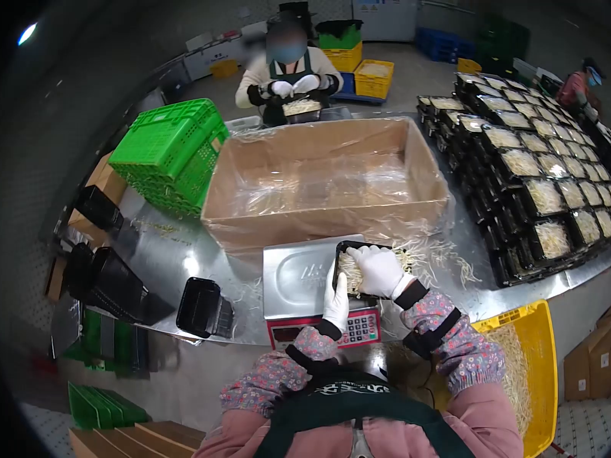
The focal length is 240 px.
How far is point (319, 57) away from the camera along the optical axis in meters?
0.974

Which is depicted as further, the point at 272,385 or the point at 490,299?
the point at 490,299

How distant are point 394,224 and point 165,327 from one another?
2.905ft

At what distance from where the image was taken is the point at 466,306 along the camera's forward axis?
1.873ft

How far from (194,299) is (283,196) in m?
0.495

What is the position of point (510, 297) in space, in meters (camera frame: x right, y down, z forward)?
(0.672, 0.236, 0.532)

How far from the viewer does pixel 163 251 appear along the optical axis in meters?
0.870

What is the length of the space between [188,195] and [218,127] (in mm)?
283

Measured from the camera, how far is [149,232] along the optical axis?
0.931m

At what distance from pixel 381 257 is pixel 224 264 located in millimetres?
567

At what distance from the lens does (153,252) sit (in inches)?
34.51

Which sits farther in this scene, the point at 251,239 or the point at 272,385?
the point at 251,239

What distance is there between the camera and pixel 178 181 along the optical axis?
2.395 feet

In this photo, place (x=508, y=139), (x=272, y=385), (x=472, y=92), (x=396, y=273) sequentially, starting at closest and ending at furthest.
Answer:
(x=272, y=385) < (x=396, y=273) < (x=508, y=139) < (x=472, y=92)

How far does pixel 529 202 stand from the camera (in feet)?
1.331

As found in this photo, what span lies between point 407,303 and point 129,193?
145.4 centimetres

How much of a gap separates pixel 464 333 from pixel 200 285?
70.3 centimetres

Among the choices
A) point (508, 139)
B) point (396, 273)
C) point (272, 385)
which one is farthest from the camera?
point (508, 139)

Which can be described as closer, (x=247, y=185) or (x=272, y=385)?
(x=272, y=385)

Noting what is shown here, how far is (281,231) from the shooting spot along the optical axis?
2.213 feet

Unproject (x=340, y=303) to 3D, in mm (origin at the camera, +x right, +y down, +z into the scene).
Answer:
(66, 144, 434)

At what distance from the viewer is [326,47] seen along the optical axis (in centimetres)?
201.6

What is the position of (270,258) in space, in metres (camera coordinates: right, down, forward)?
(-0.101, 0.084, 0.664)
